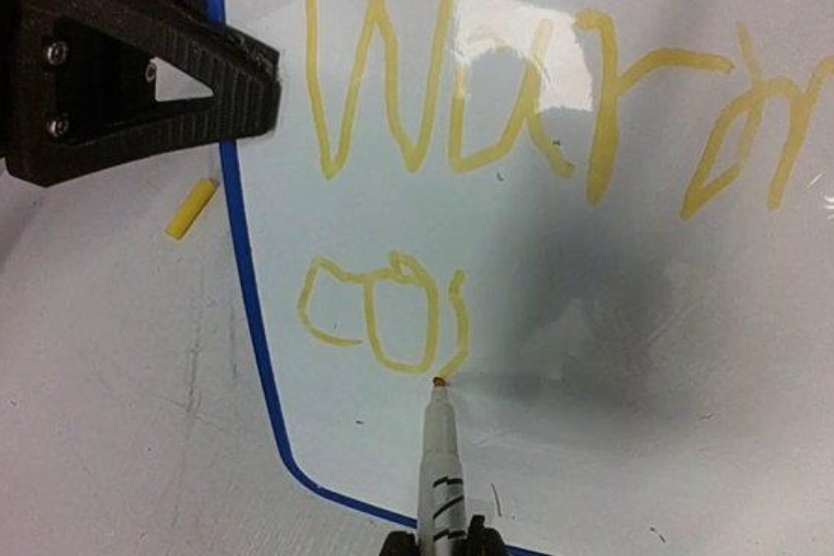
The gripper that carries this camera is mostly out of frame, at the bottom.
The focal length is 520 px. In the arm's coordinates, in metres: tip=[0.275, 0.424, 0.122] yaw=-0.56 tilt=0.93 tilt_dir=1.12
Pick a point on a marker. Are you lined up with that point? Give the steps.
Marker: pixel (442, 520)
Where the gripper would land if it went straight down: (491, 538)
Offset right in the picture ≈ -0.001 m
Offset up in the picture ≈ 0.007 m
Picture right, in the arm's axes = (cos(yaw), sin(yaw)) = (cos(-0.56), sin(-0.56)) = (0.847, -0.531)
Picture up, in the arm's axes = (-sin(yaw), cos(yaw)) = (0.531, 0.847)
Move = offset right × picture right + offset up × picture up = -0.001 × (0.847, -0.531) + 0.007 × (0.531, 0.847) = (0.003, 0.006) m
Goal = tip + move = (0.275, 0.424) + (0.003, 0.006) = (0.278, 0.430) m
Distance to move = √(0.003² + 0.006²) = 0.007 m
Lined up (within 0.02 m)? 0.007 < 0.02, so yes
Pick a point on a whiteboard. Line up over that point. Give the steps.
Whiteboard: pixel (600, 174)
Where the gripper would land if it went straight down: (491, 538)
Offset right in the picture ≈ 0.036 m
Offset up in the picture ≈ 0.072 m
Picture right, in the arm's axes = (cos(yaw), sin(yaw)) = (cos(-0.56), sin(-0.56)) = (0.847, -0.531)
Picture up, in the arm's axes = (-sin(yaw), cos(yaw)) = (0.531, 0.847)
Move = offset right × picture right + offset up × picture up = 0.036 × (0.847, -0.531) + 0.072 × (0.531, 0.847) = (0.069, 0.042) m
Goal = tip + move = (0.275, 0.424) + (0.069, 0.042) = (0.344, 0.466) m
Distance to move = √(0.069² + 0.042²) = 0.081 m
Already lined up (within 0.02 m)? 0.081 ≥ 0.02, so no
